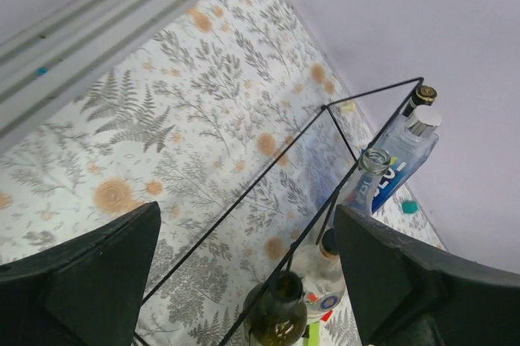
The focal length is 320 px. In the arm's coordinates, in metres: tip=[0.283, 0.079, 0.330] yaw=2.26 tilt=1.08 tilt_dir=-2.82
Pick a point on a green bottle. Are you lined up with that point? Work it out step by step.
Green bottle: pixel (275, 320)
Where the gripper would land if it went straight down: (110, 203)
Gap right in the image ≈ 0.128 m
Gap up in the image ≈ -0.116 m
Image right, in the arm's axes = (cos(yaw), sin(yaw)) = (cos(2.26), sin(2.26)) = (-0.636, 0.772)
Image up, in the arm's axes = (-sin(yaw), cos(yaw)) = (-0.772, -0.636)
Move = gap right · image right + gap up · image up = 0.128 · (-0.636, 0.772) + (-0.116) · (-0.772, -0.636) = (0.008, 0.173) m
Target = tip + move = (0.283, 0.079) + (0.008, 0.173) = (0.291, 0.252) m
Length of the move = √(0.008² + 0.173²) = 0.173 m
Lined up (within 0.02 m)? 0.173 ≥ 0.02, so no
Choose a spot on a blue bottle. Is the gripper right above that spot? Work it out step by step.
Blue bottle: pixel (409, 140)
Where the gripper would land if it went straight down: (110, 203)
Gap right in the image ≈ 0.304 m
Gap up in the image ≈ 0.083 m
Image right, in the arm's axes = (cos(yaw), sin(yaw)) = (cos(2.26), sin(2.26)) = (-0.636, 0.772)
Image up, in the arm's axes = (-sin(yaw), cos(yaw)) = (-0.772, -0.636)
Move = gap right · image right + gap up · image up = 0.304 · (-0.636, 0.772) + 0.083 · (-0.772, -0.636) = (-0.257, 0.182) m
Target = tip + move = (0.283, 0.079) + (-0.257, 0.182) = (0.026, 0.261) m
Length of the move = √((-0.257)² + 0.182²) = 0.315 m
Lined up (within 0.02 m)? 0.315 ≥ 0.02, so no
